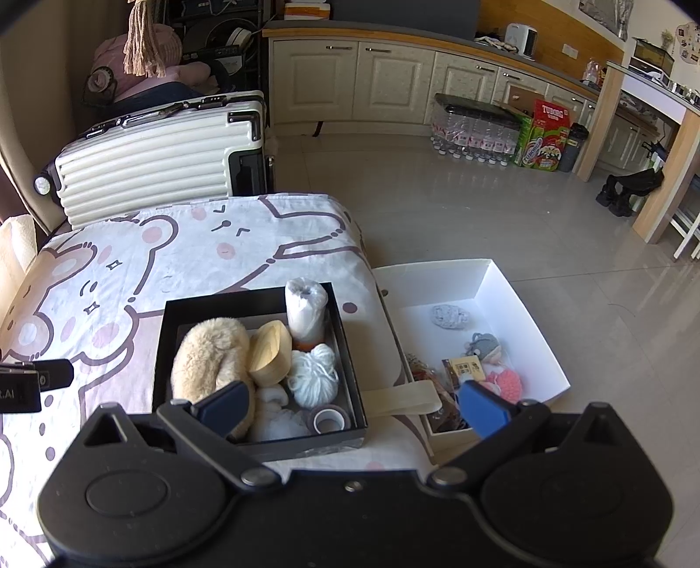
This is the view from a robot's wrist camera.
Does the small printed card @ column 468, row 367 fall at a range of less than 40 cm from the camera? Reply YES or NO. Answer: NO
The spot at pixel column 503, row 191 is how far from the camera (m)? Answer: The spot at pixel column 503, row 191 sits about 1.118 m away.
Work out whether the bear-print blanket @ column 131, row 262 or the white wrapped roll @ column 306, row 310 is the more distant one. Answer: That would be the bear-print blanket.
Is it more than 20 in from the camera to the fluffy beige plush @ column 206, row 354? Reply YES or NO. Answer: NO
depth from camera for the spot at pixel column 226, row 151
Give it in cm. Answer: That's 52.7 cm.
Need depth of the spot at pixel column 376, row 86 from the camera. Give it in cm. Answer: About 118.2 cm from the camera.
